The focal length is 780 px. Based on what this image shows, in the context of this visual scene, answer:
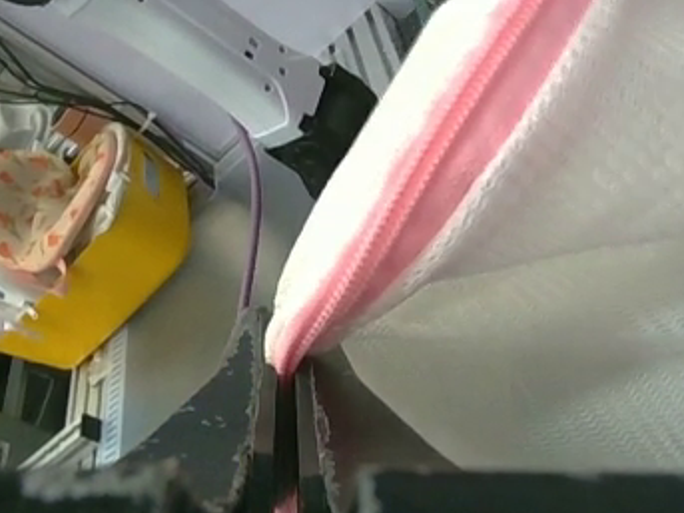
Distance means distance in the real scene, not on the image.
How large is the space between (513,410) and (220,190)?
33.11 inches

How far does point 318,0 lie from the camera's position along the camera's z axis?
2.912 ft

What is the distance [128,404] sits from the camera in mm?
872

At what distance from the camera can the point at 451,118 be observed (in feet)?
0.339

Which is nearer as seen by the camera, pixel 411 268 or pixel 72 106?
pixel 411 268

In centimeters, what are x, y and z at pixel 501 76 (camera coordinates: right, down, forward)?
(2.1, -2.4, 10.5)

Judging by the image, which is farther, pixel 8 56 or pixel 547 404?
pixel 8 56

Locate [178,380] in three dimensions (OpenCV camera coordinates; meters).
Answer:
(-0.174, 0.130, 0.826)

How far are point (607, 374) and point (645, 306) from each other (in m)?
0.014

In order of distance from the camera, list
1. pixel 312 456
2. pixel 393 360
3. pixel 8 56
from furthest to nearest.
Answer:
pixel 8 56 > pixel 393 360 > pixel 312 456

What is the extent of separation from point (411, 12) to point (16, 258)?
524 millimetres

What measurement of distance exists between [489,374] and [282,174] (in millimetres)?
744

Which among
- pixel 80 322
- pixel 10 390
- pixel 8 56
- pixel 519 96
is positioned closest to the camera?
pixel 519 96

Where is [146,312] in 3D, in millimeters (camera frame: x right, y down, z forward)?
(-239, 68, 946)

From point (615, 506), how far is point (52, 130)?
1046 millimetres

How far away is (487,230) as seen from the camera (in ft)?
0.368

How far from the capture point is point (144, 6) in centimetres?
49.2

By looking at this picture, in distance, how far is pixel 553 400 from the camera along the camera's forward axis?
14.2 cm

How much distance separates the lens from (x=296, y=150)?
1.927ft

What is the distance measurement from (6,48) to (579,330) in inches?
33.36

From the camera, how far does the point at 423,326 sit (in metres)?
0.136

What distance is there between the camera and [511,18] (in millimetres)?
104

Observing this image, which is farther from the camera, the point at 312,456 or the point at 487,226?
the point at 487,226
